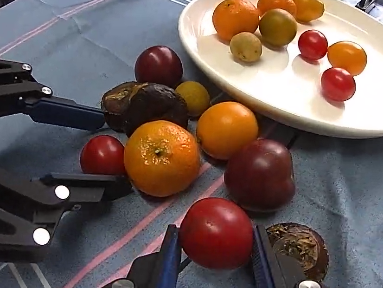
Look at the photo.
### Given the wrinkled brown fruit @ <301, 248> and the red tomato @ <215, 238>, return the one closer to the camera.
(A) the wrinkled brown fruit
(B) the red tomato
(B) the red tomato

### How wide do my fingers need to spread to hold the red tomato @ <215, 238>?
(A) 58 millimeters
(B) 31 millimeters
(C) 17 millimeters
(B) 31 millimeters

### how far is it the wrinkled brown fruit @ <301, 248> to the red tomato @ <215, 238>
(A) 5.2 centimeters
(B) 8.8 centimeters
(A) 5.2 centimeters

